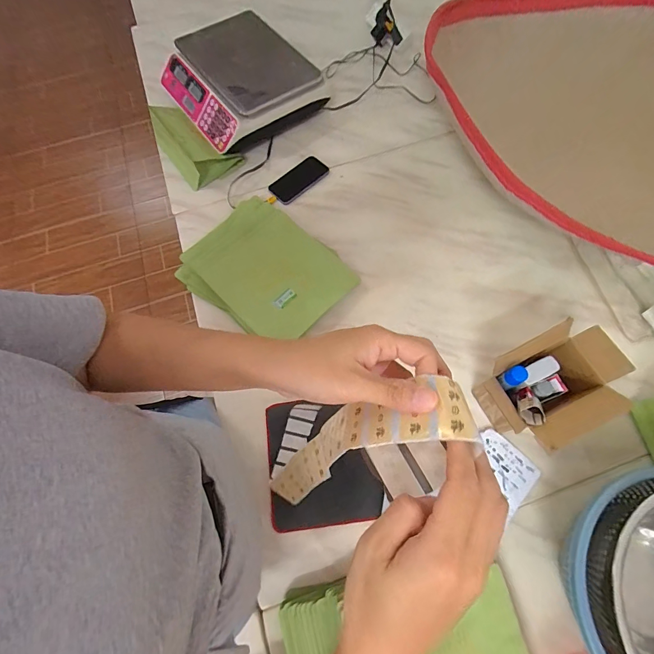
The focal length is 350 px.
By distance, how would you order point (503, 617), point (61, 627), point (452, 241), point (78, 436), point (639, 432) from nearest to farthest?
1. point (61, 627)
2. point (78, 436)
3. point (503, 617)
4. point (639, 432)
5. point (452, 241)

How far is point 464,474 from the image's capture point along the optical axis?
0.638 ft

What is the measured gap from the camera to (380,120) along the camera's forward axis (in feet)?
2.977

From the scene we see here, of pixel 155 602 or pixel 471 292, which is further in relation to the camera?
pixel 471 292

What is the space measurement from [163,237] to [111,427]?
4.886 feet

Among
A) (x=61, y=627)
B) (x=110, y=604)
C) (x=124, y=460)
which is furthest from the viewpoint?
(x=124, y=460)

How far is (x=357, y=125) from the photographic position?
896 mm

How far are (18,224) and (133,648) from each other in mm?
1855

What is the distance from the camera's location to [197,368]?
0.284 metres

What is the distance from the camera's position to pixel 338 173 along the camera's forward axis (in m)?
0.845

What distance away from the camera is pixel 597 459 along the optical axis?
23.73 inches

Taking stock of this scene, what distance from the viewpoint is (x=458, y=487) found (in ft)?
0.628

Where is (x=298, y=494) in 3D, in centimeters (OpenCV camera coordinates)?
(-3.7, 21.9, 46.0)

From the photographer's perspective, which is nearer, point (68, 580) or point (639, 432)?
point (68, 580)

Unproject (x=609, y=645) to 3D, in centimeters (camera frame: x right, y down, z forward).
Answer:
(33.7, 38.0, 42.1)

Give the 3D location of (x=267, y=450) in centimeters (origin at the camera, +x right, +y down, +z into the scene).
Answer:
(-10.1, 21.2, 60.6)

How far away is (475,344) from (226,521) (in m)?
0.522

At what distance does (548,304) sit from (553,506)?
369 millimetres

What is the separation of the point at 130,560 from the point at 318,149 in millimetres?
874

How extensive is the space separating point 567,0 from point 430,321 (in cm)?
99.9

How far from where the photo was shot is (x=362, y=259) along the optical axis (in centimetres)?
74.1

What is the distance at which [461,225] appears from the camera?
2.534ft

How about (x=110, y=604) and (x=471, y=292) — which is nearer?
(x=110, y=604)
